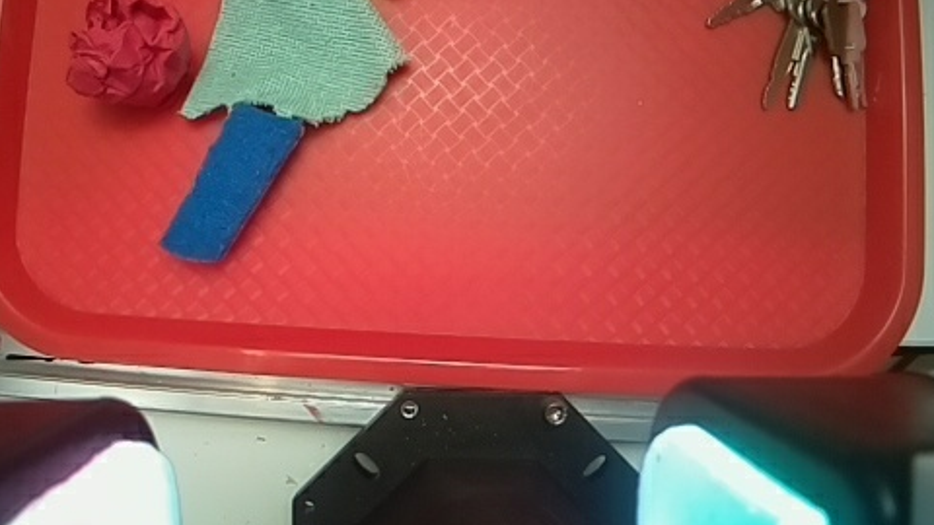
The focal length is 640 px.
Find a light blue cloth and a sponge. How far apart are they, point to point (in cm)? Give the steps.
Light blue cloth: pixel (283, 2), depth: about 28.1 cm
Sponge: pixel (228, 185), depth: about 26.3 cm
Gap in the image plane: about 8.3 cm
Depth gap = 28.1 - 26.3 = 1.8 cm
Total distance = sqrt(gap in the image plane^2 + depth gap^2) = sqrt(8.3^2 + 1.8^2) = 8.5 cm
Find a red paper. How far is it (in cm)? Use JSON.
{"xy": [129, 49], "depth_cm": 25.3}
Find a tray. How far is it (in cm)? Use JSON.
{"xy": [574, 255], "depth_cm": 27.7}
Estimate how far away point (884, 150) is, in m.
0.271
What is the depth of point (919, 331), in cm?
27.7
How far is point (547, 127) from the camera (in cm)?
28.1
